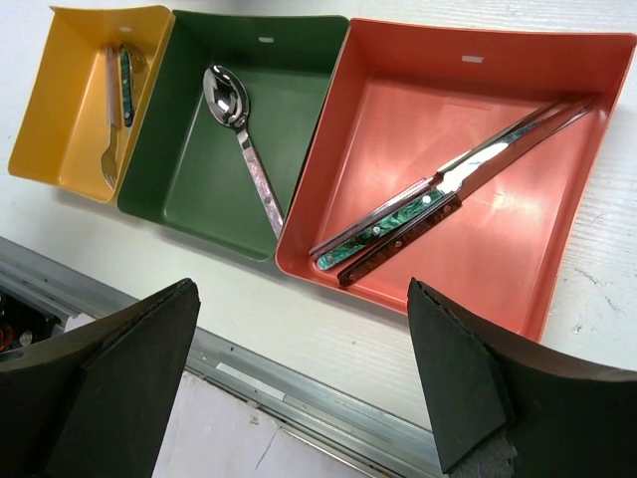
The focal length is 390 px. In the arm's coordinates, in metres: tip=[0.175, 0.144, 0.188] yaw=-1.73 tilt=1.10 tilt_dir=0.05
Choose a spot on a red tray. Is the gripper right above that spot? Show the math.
Red tray: at (421, 94)
Spot straight below the gripper: (394, 301)
Offset right in the picture ≈ 0.027 m
Offset up in the picture ≈ 0.173 m
Picture right, in the arm's axes = (cos(yaw), sin(yaw)) = (cos(-1.73), sin(-1.73)) = (-0.159, -0.987)
Picture up, in the arm's axes = (-sin(yaw), cos(yaw)) = (0.987, -0.159)
Move = offset right * picture right + offset up * picture up = 0.027 * (-0.159, -0.987) + 0.173 * (0.987, -0.159) = (0.166, -0.054) m
Target = tip + move = (0.175, 0.144) + (0.166, -0.054) = (0.341, 0.090) m
Distance to move = sqrt(0.166^2 + (-0.054)^2) = 0.175 m
Lined up (within 0.02 m)? 0.175 >= 0.02, so no
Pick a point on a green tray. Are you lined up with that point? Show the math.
Green tray: at (189, 184)
Spot straight below the gripper: (394, 301)
Offset right in the picture ≈ -0.215 m
Offset up in the picture ≈ 0.123 m
Picture right, in the arm's axes = (cos(yaw), sin(yaw)) = (cos(-1.73), sin(-1.73)) = (-0.159, -0.987)
Picture up, in the arm's axes = (-sin(yaw), cos(yaw)) = (0.987, -0.159)
Move = offset right * picture right + offset up * picture up = -0.215 * (-0.159, -0.987) + 0.123 * (0.987, -0.159) = (0.156, 0.193) m
Target = tip + move = (0.175, 0.144) + (0.156, 0.193) = (0.331, 0.337) m
Distance to move = sqrt(0.156^2 + 0.193^2) = 0.248 m
Lined up (within 0.02 m)? 0.248 >= 0.02, so no
